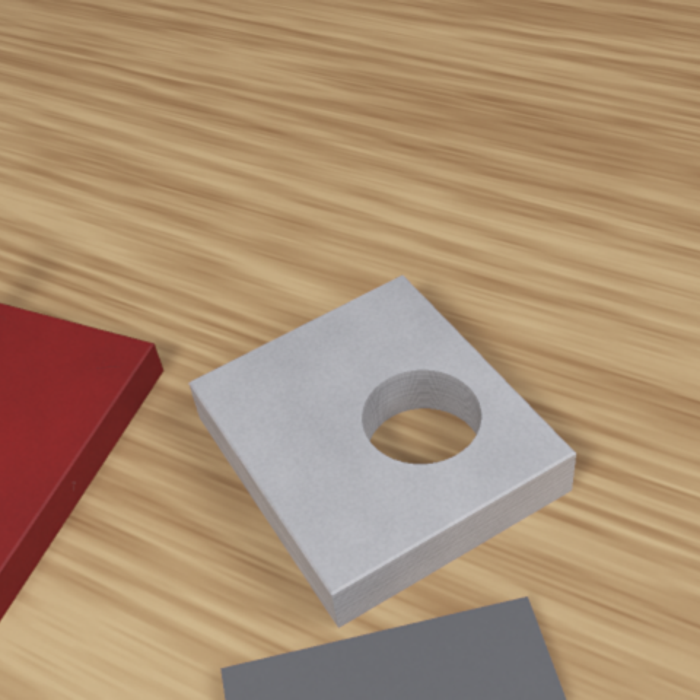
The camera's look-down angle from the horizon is 48 deg.
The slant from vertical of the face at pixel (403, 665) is 90 deg.
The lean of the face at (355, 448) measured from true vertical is 90 deg.
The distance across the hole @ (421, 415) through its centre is 2.8 centimetres.
